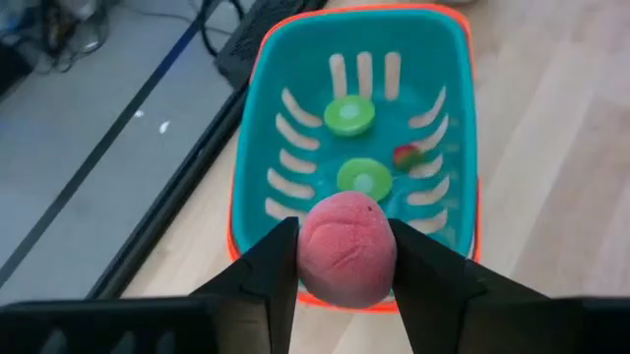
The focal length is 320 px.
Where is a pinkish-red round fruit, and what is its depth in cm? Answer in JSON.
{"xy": [346, 249], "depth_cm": 8.6}
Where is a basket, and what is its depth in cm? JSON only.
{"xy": [296, 118], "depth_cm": 31.4}
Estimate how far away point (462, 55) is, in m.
0.224
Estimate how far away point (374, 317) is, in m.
0.272
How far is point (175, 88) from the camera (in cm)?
150.7
